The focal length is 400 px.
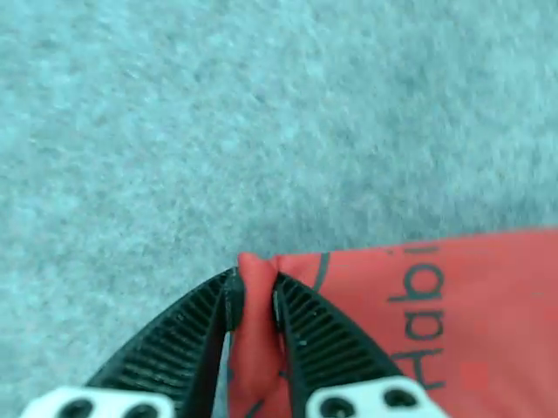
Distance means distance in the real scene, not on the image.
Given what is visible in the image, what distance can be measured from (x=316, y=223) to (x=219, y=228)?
36 millimetres

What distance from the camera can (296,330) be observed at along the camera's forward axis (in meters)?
0.098

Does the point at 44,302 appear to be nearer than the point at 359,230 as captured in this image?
Yes

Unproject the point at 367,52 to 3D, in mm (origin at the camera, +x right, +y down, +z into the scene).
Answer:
(37, -57, 149)

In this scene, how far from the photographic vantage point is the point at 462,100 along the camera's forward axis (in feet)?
0.524

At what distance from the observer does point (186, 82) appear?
13.5cm

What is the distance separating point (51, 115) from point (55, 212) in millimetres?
31

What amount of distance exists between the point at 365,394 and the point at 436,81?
0.417ft

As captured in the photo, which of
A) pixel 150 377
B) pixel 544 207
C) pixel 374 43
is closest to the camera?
pixel 150 377

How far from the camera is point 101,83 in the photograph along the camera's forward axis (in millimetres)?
130

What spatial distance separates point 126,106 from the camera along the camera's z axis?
0.433 feet

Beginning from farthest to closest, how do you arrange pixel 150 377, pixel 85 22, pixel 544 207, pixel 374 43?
1. pixel 544 207
2. pixel 374 43
3. pixel 85 22
4. pixel 150 377

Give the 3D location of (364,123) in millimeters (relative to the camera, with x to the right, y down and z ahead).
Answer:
(36, -31, 151)

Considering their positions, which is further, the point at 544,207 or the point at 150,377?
the point at 544,207

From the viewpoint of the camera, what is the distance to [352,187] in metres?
0.151

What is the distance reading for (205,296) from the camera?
0.365 feet

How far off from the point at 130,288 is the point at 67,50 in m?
0.081

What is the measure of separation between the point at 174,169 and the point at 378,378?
9.2 centimetres

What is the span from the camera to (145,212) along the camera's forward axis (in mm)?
135

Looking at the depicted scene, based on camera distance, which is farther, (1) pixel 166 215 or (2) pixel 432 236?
(2) pixel 432 236

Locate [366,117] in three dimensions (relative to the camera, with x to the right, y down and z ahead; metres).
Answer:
(0.037, -0.033, 0.151)

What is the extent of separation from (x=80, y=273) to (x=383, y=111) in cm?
12.3

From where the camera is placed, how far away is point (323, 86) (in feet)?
0.479
